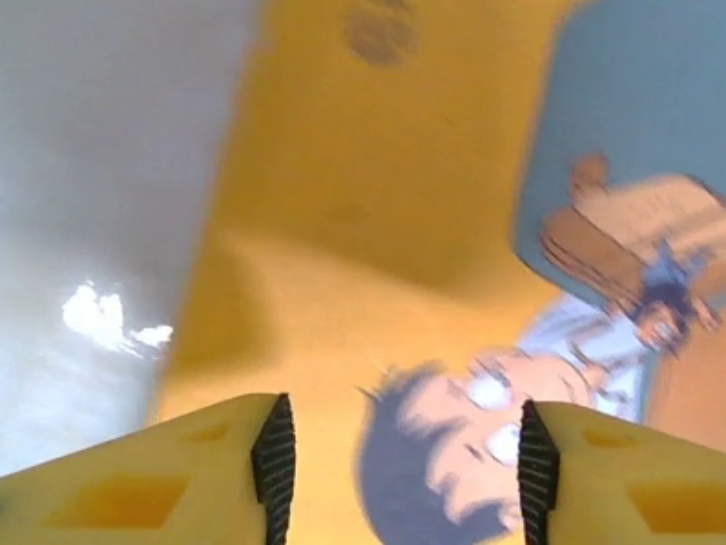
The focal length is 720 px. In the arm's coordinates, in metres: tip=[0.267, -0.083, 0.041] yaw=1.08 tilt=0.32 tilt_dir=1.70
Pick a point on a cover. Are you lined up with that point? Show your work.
Cover: at (380, 168)
Going straight down, the gripper lands at: (365, 336)
Error right in the image ≈ 0.003 m
Error up in the image ≈ 0.028 m
Image right, in the arm's axes = (cos(yaw), sin(yaw)) = (cos(1.08), sin(1.08)) = (0.471, 0.882)
Image up, in the arm's axes = (-sin(yaw), cos(yaw)) = (-0.882, 0.471)
Move = error right × image right + error up × image up = 0.003 × (0.471, 0.882) + 0.028 × (-0.882, 0.471) = (-0.023, 0.016) m
New position = tip + move = (0.267, -0.083) + (-0.023, 0.016) = (0.244, -0.067) m
Length of the move = √((-0.023)² + 0.016²) = 0.028 m
Lined up (within 0.02 m)? 0.028 ≥ 0.02, so no
